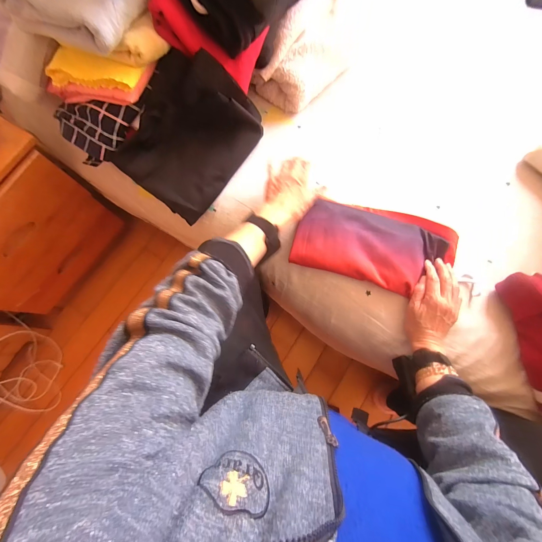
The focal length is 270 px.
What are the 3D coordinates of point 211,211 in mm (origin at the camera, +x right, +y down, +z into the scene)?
(-127, -127, 567)

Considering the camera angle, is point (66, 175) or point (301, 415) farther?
point (66, 175)

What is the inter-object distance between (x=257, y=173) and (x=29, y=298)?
2.311 feet

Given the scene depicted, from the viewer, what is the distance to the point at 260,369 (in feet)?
1.43

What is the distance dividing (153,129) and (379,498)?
0.63 meters

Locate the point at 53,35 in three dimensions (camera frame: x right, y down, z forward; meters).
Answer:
(-0.342, -0.370, 0.419)

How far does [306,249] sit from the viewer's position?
1.662 ft

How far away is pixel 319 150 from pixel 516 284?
1.528 feet

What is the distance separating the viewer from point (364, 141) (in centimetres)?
61.5

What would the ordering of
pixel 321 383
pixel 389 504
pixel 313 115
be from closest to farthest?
pixel 389 504, pixel 313 115, pixel 321 383

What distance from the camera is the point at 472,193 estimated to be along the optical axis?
56.5 centimetres

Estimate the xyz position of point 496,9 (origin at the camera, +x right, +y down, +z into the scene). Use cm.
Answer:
(57.9, -67.0, 68.3)

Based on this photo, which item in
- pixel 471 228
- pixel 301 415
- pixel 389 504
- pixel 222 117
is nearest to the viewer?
pixel 389 504

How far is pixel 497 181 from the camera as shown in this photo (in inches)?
22.51

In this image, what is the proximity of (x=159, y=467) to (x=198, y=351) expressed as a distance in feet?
0.36

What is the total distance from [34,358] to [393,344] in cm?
106.5

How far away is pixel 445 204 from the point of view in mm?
564

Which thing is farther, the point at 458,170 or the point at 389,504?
the point at 458,170

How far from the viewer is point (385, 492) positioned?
0.24m

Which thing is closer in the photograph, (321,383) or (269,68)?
(269,68)

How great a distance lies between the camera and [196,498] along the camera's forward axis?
0.16 m

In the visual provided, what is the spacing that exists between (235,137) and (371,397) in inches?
32.14

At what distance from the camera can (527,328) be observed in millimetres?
460
